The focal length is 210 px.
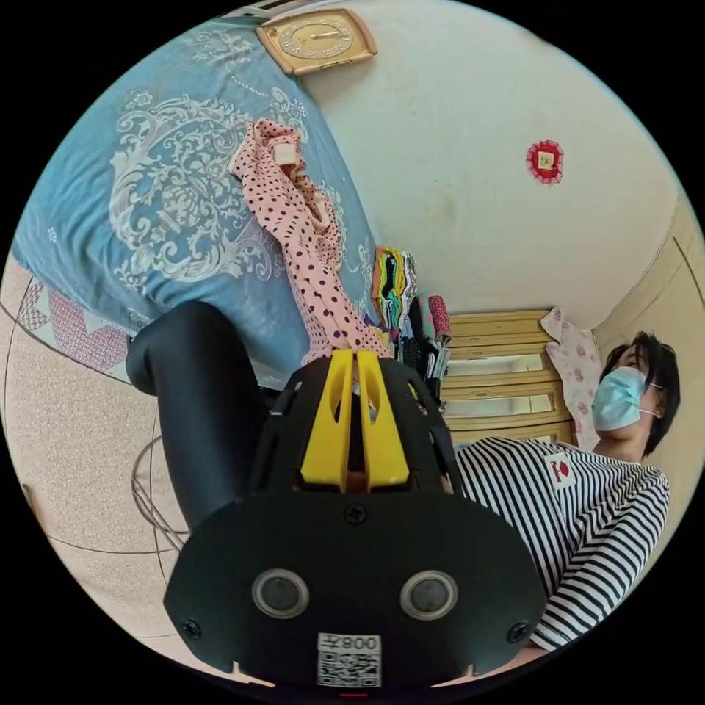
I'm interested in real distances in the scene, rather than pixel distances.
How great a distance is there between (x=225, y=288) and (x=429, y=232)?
143.5 cm

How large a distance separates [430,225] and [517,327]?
4.879 feet

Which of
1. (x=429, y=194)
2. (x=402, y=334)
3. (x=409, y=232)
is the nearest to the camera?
(x=429, y=194)

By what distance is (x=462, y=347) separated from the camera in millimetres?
1952

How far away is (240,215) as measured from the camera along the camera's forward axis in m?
0.300

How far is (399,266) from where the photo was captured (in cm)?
117.9

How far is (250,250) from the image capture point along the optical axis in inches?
13.09

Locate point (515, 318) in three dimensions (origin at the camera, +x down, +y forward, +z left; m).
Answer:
(-0.451, 1.836, -1.772)

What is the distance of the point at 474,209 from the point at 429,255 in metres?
0.510

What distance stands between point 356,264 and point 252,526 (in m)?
1.051

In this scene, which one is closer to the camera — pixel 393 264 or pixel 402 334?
pixel 393 264

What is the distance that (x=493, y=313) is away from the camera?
1973 mm

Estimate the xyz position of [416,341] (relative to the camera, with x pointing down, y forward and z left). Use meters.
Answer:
(-0.132, 1.501, -0.464)

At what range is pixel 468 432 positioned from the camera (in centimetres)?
171.1

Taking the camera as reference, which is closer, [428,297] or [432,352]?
[432,352]

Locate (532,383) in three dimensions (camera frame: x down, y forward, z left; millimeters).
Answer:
(242, 1595, -1779)

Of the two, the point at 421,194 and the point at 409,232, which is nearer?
the point at 421,194

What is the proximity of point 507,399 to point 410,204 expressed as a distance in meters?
1.910

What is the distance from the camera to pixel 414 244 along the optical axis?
136.4cm

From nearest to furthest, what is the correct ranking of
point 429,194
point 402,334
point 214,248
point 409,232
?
point 214,248, point 429,194, point 409,232, point 402,334

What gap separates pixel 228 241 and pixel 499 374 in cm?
224.4

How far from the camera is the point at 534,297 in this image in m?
1.630

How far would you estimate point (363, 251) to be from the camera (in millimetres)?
1085
